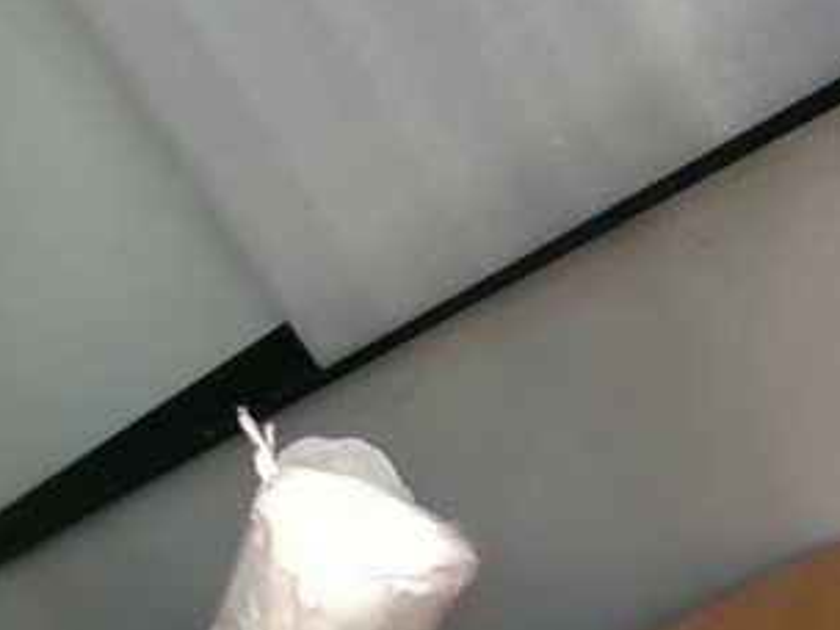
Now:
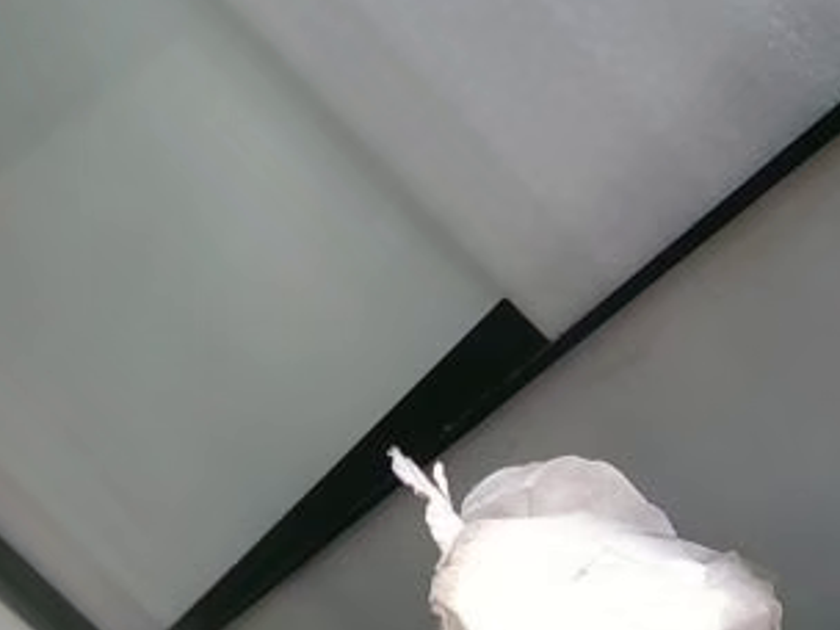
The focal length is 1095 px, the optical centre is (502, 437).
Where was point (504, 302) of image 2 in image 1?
[285, 326]
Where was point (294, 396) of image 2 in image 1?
[57, 378]
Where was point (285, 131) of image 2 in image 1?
[105, 127]
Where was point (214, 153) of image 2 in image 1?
[26, 131]
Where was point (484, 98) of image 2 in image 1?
[301, 143]
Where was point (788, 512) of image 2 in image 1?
[504, 556]
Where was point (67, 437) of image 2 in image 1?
out of view
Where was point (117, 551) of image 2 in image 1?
out of view
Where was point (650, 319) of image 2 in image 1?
[413, 365]
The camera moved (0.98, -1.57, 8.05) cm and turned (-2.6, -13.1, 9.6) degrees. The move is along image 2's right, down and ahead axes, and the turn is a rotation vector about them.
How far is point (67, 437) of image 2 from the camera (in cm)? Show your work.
Match in image 1: out of view, so can't triangulate
Depth by eye ≈ 152.0 cm
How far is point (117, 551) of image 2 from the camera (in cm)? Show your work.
Match in image 1: out of view, so can't triangulate
Depth by eye ≈ 175.4 cm
